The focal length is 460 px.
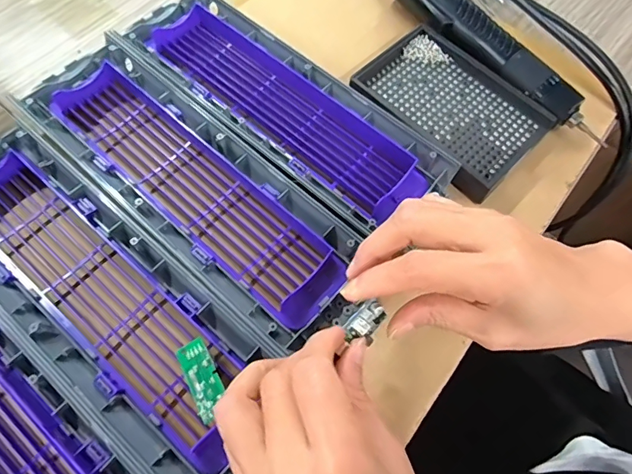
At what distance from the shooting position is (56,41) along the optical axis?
394mm

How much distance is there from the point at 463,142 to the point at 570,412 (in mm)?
335

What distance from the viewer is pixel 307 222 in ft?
1.001

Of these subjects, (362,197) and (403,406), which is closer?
(403,406)

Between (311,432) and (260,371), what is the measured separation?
0.157 ft

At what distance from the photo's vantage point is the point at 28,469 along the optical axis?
0.263 metres

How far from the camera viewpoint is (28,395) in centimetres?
26.8

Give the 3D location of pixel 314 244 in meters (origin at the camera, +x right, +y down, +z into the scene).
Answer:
(-0.001, 0.004, 0.304)

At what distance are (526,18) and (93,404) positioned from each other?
0.458m

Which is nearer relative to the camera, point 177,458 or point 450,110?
point 177,458

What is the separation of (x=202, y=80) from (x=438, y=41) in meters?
0.194

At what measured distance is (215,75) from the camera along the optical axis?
0.355 metres

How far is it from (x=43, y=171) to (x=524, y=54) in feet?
1.188

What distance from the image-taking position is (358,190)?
319 mm

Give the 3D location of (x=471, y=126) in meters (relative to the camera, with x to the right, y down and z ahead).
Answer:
(0.120, -0.085, 0.342)

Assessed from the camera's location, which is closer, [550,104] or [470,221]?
[470,221]

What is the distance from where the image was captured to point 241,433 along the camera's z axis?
0.200 metres

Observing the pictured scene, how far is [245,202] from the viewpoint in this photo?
1.042 ft

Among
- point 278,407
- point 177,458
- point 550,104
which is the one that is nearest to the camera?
point 278,407

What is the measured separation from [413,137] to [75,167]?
0.750 ft

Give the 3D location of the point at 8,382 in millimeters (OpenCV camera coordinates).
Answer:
(-171, 81, 269)

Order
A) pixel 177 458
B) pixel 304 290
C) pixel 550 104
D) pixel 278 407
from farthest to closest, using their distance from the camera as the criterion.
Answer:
pixel 550 104
pixel 304 290
pixel 177 458
pixel 278 407

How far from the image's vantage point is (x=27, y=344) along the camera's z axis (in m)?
0.263
